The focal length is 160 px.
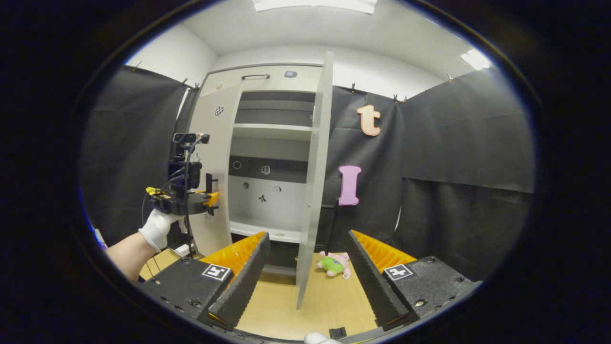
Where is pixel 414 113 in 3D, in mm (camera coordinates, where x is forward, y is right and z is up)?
(287, 276, 178)

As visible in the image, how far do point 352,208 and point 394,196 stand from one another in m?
0.114

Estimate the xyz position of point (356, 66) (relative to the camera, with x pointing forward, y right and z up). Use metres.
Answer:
(0.354, 0.164, 0.404)

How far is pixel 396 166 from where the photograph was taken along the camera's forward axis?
0.330 meters

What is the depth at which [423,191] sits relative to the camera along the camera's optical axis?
0.866 ft

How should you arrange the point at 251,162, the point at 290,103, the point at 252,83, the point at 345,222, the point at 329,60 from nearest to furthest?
the point at 329,60 < the point at 252,83 < the point at 290,103 < the point at 251,162 < the point at 345,222

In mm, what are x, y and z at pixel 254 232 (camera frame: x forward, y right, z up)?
(189, -71, -89)

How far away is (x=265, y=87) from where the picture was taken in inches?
5.95

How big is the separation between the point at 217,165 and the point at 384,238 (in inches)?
15.90

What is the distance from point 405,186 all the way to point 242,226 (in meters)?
0.362

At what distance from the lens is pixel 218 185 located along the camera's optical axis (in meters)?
0.148

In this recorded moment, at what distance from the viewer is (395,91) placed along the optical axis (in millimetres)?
346

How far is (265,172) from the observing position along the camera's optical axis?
0.864 ft

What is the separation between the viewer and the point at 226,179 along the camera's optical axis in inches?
5.77

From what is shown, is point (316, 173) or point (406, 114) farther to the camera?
point (406, 114)

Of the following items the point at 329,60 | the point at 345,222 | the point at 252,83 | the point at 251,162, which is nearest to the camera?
the point at 329,60

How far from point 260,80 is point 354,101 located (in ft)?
0.922

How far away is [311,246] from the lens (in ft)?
0.283

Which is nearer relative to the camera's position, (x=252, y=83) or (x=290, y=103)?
(x=252, y=83)

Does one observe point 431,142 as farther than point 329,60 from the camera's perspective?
Yes

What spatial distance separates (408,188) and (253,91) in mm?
376

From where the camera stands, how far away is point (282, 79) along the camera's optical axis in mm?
152
